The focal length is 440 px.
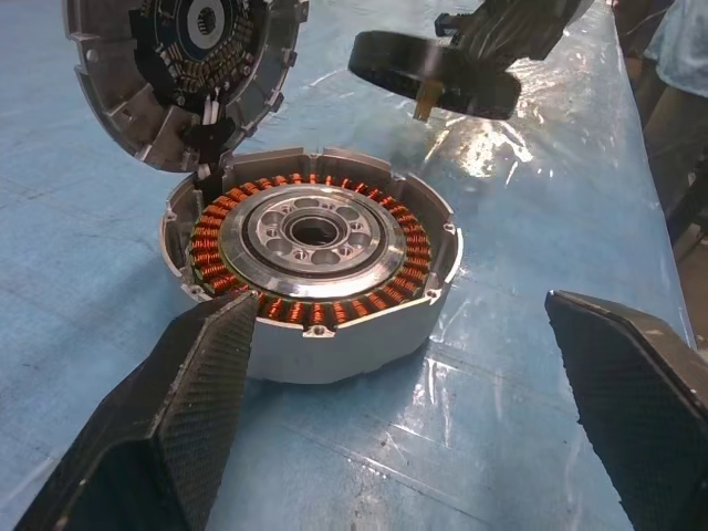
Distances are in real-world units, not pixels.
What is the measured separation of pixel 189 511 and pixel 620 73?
544 mm

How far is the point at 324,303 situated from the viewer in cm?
12.1

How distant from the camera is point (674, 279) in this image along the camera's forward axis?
0.638 feet

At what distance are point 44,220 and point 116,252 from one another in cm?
3.8

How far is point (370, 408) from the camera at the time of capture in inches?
5.01

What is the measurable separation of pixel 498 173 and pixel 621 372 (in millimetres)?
190

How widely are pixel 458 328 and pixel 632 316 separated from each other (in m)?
0.079

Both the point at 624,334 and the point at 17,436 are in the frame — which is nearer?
the point at 624,334

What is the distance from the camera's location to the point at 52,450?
10.8 cm

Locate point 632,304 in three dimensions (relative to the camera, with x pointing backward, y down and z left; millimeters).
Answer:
(-175, 14, -113)

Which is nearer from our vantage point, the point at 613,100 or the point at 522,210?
the point at 522,210

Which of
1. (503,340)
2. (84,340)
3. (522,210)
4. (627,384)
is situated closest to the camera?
(627,384)

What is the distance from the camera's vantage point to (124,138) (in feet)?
0.373

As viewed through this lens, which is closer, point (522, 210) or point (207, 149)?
point (207, 149)

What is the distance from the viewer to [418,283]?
0.132m

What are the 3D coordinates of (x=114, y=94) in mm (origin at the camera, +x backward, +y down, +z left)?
(-107, -44, 60)

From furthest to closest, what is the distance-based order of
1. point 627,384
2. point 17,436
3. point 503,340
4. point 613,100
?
point 613,100 → point 503,340 → point 17,436 → point 627,384

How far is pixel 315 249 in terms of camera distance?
5.29 inches

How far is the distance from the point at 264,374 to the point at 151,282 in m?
0.063

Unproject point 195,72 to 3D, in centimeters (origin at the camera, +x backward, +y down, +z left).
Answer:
(-13.1, -6.0, 4.8)

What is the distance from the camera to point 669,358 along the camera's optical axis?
67 millimetres

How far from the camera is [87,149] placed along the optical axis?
8.49 inches

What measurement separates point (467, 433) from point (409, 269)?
0.166ft
